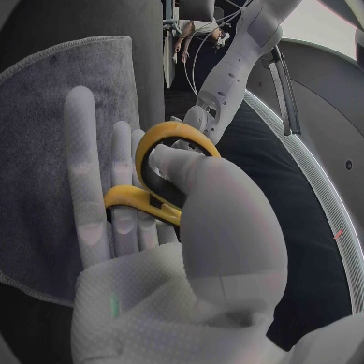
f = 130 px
Operator: Find the distance between pixel column 251, row 174 and the camera.
Robot: 1.10 m
Operator: How far from the camera would you say pixel column 187, row 100 is?
Robot: 1.98 m
Operator: Estimate the true distance between pixel column 187, row 100 and pixel column 252, row 111.
Robot: 1.15 m
Operator: Who's closer to the camera, pixel column 254, row 91 or pixel column 282, row 167?
Robot: Pixel column 282, row 167
Operator: What's the z-distance of pixel column 243, row 106 from the camera?
Robot: 1.95 m
Operator: Which object, pixel column 252, row 111 or pixel column 146, row 102, has more distance to the camera?
Robot: Pixel column 252, row 111
